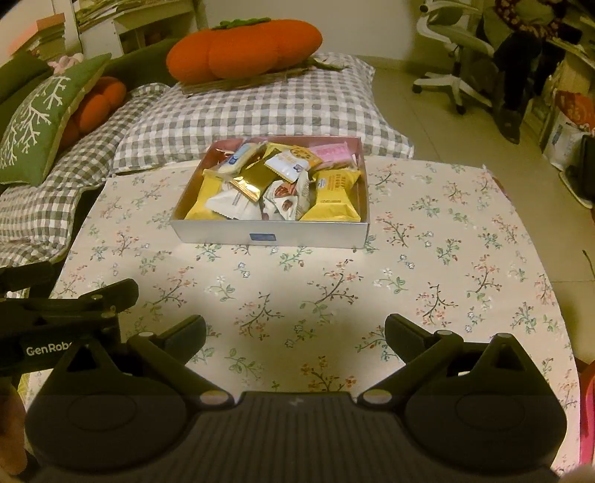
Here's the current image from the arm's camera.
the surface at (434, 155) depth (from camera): 103 cm.
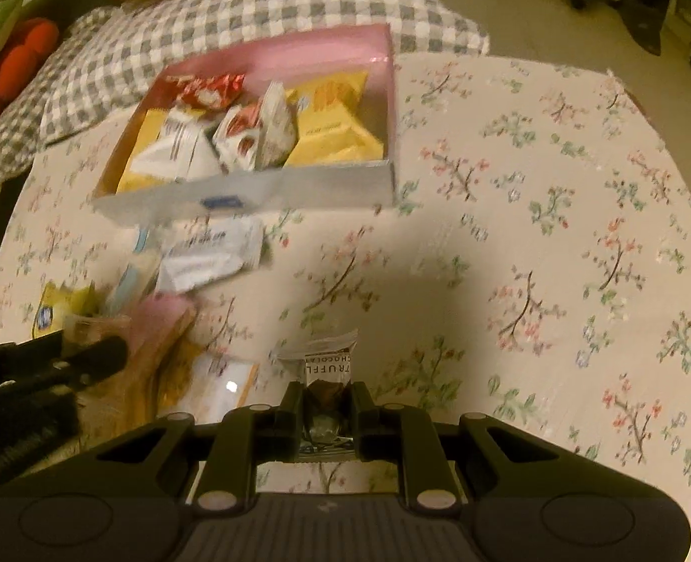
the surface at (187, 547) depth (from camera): 4 cm.
